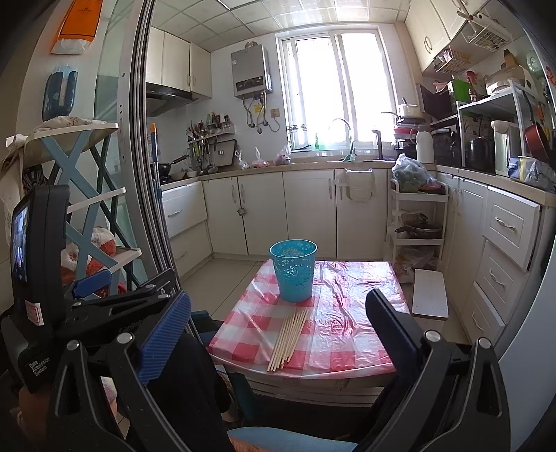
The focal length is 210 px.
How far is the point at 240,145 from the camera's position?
202.7 cm

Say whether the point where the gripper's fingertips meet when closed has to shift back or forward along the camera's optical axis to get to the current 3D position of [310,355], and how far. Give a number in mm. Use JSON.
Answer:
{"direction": "forward", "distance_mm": 282}

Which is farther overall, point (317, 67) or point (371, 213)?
point (317, 67)

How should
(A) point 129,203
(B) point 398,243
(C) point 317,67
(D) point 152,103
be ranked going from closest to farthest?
(A) point 129,203 → (B) point 398,243 → (D) point 152,103 → (C) point 317,67

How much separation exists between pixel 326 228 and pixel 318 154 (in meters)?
0.789

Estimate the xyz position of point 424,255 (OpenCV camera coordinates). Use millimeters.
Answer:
(963, 151, 1165)

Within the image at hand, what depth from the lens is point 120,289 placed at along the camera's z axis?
0.432 meters

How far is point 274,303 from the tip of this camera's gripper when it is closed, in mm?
521

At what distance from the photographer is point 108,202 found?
0.489m

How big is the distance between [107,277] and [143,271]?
1.685ft

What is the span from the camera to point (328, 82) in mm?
1633

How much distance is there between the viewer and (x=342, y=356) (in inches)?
15.48

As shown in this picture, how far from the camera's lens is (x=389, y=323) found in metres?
0.085

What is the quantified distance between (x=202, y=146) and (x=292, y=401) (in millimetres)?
2229

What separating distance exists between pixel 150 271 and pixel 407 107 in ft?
6.348

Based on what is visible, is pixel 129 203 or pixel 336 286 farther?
pixel 336 286

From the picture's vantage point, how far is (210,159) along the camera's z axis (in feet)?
6.622

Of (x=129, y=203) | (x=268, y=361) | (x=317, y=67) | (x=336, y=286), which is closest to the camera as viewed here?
(x=268, y=361)

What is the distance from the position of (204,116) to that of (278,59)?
992 millimetres

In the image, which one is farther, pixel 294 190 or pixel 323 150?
pixel 323 150

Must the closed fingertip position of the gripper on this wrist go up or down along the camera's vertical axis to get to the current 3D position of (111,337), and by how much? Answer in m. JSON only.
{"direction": "down", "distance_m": 0.023}

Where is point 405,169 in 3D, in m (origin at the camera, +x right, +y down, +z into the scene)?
(0.720, -0.357, 1.016)

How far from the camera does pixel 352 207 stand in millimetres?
1403

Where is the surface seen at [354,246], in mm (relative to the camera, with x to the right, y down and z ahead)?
(561, 99, 1495)

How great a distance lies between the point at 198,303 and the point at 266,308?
91.2 centimetres

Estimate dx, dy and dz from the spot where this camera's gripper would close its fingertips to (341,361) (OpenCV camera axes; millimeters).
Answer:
(132, 236, 250)

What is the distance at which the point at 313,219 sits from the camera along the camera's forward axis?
5.017ft
